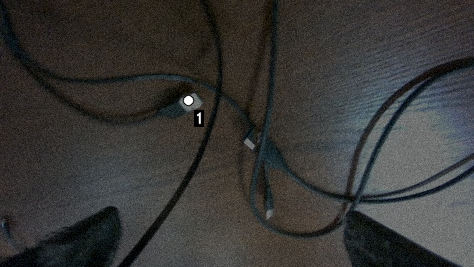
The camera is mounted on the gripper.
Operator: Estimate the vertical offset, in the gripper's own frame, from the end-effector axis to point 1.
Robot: up: 2.1cm
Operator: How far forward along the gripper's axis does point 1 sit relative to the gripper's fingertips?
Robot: ~9.2cm
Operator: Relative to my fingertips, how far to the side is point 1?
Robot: left: 3.3cm
